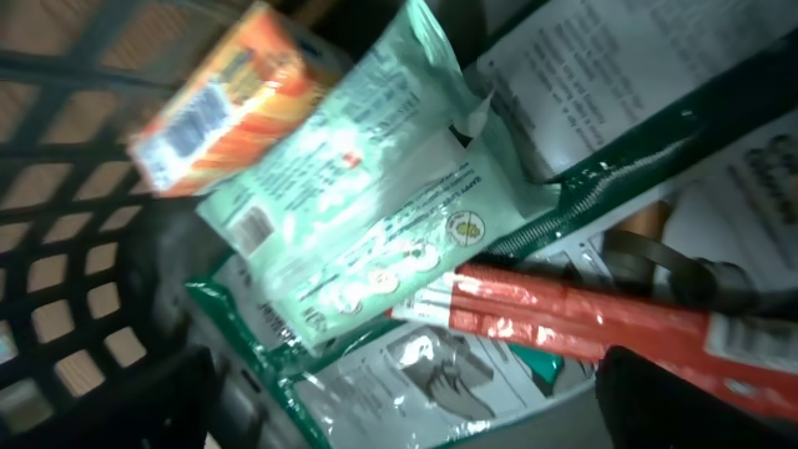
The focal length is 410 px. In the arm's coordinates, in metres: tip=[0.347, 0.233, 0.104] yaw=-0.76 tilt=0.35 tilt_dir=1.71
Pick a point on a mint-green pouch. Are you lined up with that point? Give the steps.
Mint-green pouch: pixel (362, 225)
Where the gripper would land: (440, 282)
Error right in the picture ≈ -0.028 m
Error up in the picture ≈ 0.021 m
Picture right, in the arm's axes = (cos(yaw), sin(yaw)) = (cos(-0.76), sin(-0.76)) = (0.725, -0.689)
Picture up, in the arm's axes = (-sin(yaw), cos(yaw)) = (0.689, 0.725)
Move = error right × picture right + error up × picture up = -0.028 × (0.725, -0.689) + 0.021 × (0.689, 0.725) = (-0.006, 0.035) m
Goal = tip + move = (0.347, 0.233) + (-0.006, 0.035) = (0.341, 0.268) m
Length of the move = √((-0.006)² + 0.035²) = 0.036 m
Lined up (within 0.02 m)? 0.036 ≥ 0.02, so no
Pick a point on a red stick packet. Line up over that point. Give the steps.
Red stick packet: pixel (586, 317)
Where the gripper would land: (440, 282)
Error right in the picture ≈ 0.051 m
Error up in the picture ≈ -0.009 m
Picture right, in the arm's axes = (cos(yaw), sin(yaw)) = (cos(-0.76), sin(-0.76)) = (0.725, -0.689)
Picture up, in the arm's axes = (-sin(yaw), cos(yaw)) = (0.689, 0.725)
Move = error right × picture right + error up × picture up = 0.051 × (0.725, -0.689) + (-0.009) × (0.689, 0.725) = (0.031, -0.042) m
Goal = tip + move = (0.347, 0.233) + (0.031, -0.042) = (0.378, 0.191) m
Length of the move = √(0.031² + (-0.042)²) = 0.052 m
Already lined up (within 0.02 m)? 0.052 ≥ 0.02, so no
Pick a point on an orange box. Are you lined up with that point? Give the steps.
Orange box: pixel (220, 92)
Where the gripper would land: (440, 282)
Error right in the picture ≈ -0.066 m
Error up in the picture ≈ 0.065 m
Picture right, in the arm's axes = (cos(yaw), sin(yaw)) = (cos(-0.76), sin(-0.76)) = (0.725, -0.689)
Picture up, in the arm's axes = (-sin(yaw), cos(yaw)) = (0.689, 0.725)
Move = error right × picture right + error up × picture up = -0.066 × (0.725, -0.689) + 0.065 × (0.689, 0.725) = (-0.003, 0.093) m
Goal = tip + move = (0.347, 0.233) + (-0.003, 0.093) = (0.344, 0.326) m
Length of the move = √((-0.003)² + 0.093²) = 0.093 m
Lined up (within 0.02 m)? 0.093 ≥ 0.02, so no
